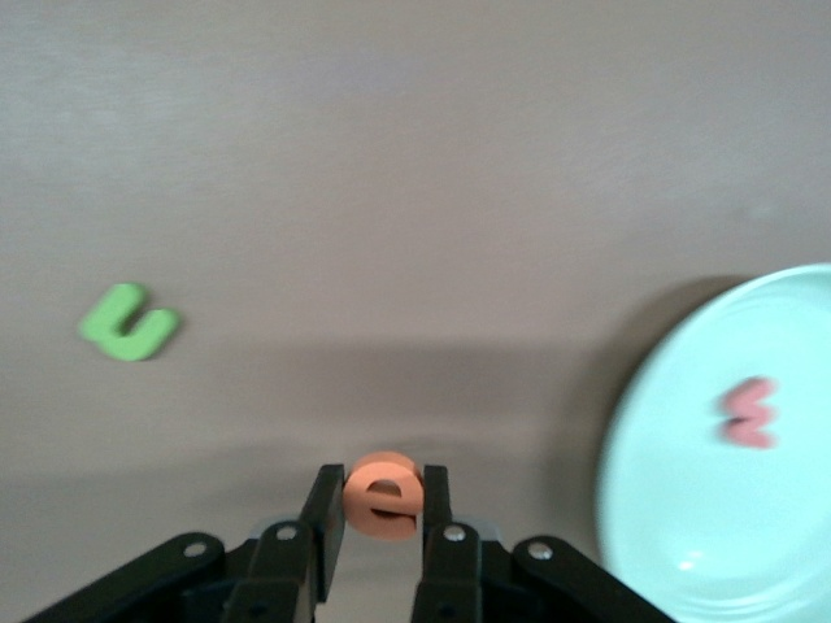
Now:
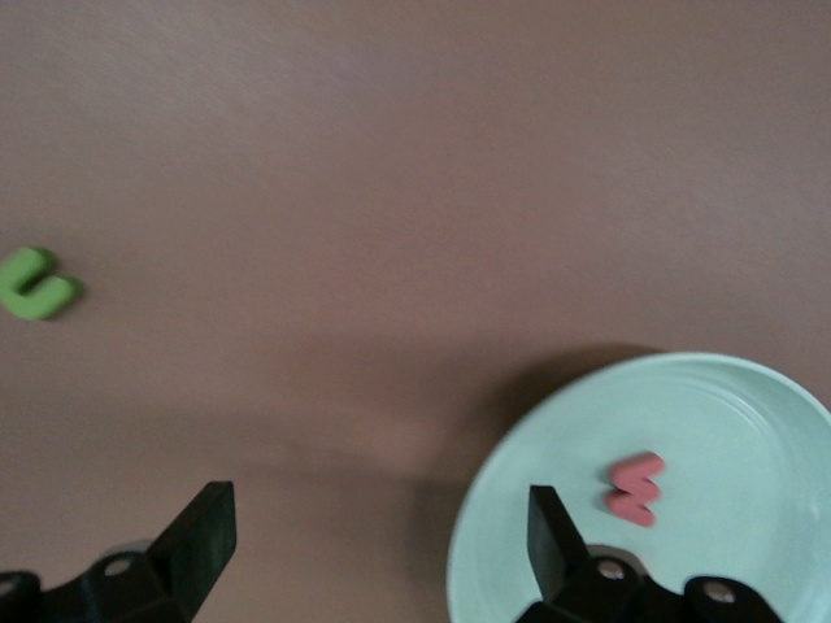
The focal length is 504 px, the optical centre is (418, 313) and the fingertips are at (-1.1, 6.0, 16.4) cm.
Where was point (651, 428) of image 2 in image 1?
[752, 354]
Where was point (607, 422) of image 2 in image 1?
[714, 355]
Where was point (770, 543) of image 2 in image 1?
out of view
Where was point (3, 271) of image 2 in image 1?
[98, 314]
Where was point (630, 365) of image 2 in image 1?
[724, 298]
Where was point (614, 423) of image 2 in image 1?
[721, 355]
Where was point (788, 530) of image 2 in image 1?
out of view
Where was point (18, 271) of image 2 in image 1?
[115, 311]
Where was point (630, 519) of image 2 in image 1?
[753, 445]
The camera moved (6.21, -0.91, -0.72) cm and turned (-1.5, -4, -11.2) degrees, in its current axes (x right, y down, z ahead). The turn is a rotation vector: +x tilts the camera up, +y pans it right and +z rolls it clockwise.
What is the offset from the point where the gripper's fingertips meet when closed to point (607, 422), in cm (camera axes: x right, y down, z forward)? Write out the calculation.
Same point in image 1: (714, 355)
Lens distortion: small
Without the rotation = (714, 355) rotated by (1.5, 4, 11.2) degrees = (749, 406)
Disparity in x = 749 − 607 = 142 px
Pixels from centre = 749 − 418 = 331 px
Depth = (focal length × move right − pixels from centre × move ahead) / disparity = (504 × 6.21 − 331 × (-0.72)) / 142 = (3129.84 − (-238.32)) / 142 = 3368.16 / 142 = 23.7 cm
Right of the camera = (x − centre x) × depth / focal length = (607 − 418) × 23.7 / 504 = 8.9 cm
Down from the camera = (y − centre y) × depth / focal length = (422 − 313) × 23.7 / 504 = 5.1 cm
From the fingertips = (right, down, depth) − fingertips = (8.9, 5.1, 23.7) − (-1.1, 6.0, 16.4) = (10.0, -0.9, 7.3) cm
Would closing now pinch that exact spot? no
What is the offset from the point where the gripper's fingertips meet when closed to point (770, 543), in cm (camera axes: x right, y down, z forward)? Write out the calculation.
Same point in image 1: out of view, so can't triangulate
Estimated depth ≈ 24.9 cm
Right of the camera ≈ 17.6 cm
Down from the camera ≈ 11.5 cm
From the fingertips = (right, down, depth) − fingertips = (17.6, 11.5, 24.9) − (-1.1, 6.0, 16.4) = (18.7, 5.5, 8.5) cm
Would closing now pinch that exact spot? no
